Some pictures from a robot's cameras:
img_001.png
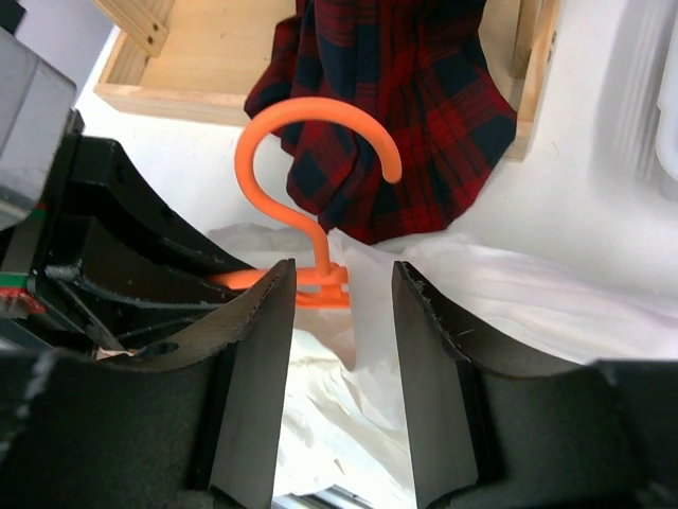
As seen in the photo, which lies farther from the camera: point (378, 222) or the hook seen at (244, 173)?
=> point (378, 222)
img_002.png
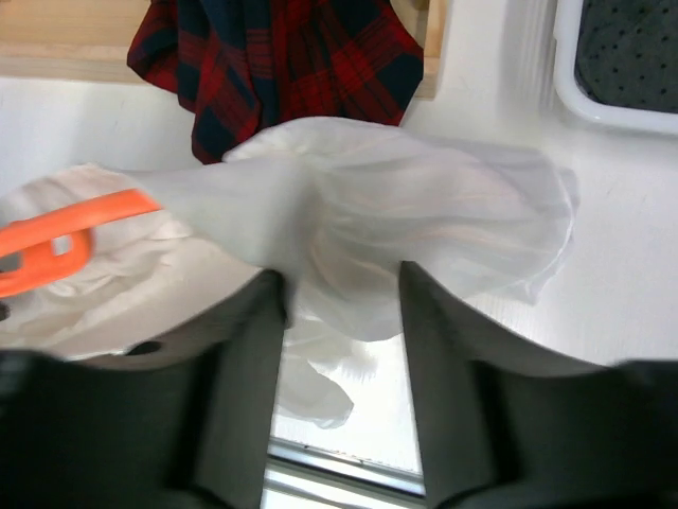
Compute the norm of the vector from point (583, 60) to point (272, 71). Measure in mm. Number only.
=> 277
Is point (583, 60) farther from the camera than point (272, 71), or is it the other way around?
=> point (583, 60)
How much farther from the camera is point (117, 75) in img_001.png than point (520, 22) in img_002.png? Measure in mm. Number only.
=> 174
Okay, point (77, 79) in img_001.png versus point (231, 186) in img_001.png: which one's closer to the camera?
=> point (231, 186) in img_001.png
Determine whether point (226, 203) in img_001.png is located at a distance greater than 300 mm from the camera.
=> Yes
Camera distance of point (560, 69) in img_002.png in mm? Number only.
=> 298
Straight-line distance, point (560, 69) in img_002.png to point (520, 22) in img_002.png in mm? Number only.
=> 148
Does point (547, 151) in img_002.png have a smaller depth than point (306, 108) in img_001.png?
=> No
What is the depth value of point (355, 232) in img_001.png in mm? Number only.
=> 441
